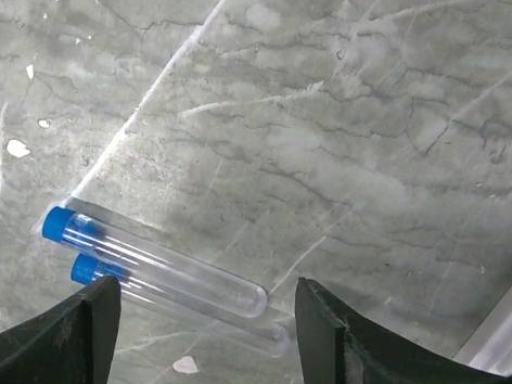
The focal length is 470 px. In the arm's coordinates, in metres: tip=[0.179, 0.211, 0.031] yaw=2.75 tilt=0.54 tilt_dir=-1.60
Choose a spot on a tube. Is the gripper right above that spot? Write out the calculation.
Tube: pixel (189, 281)
Where the gripper would land: (223, 258)
Error right in the picture ~ -0.013 m
Error up in the picture ~ -0.011 m
Picture right, in the arm's axes = (cos(yaw), sin(yaw)) = (cos(2.75), sin(2.75)) = (-0.924, 0.382)
Picture up, in the arm's axes = (-sin(yaw), cos(yaw)) = (-0.382, -0.924)
Move = error right * picture right + error up * picture up = -0.013 * (-0.924, 0.382) + (-0.011) * (-0.382, -0.924) = (0.016, 0.005) m
New position = tip + move = (0.179, 0.211) + (0.016, 0.005) = (0.195, 0.216) m
Distance to move = sqrt(0.016**2 + 0.005**2) = 0.017 m
Lined up (within 0.02 m)? 0.017 < 0.02, so yes
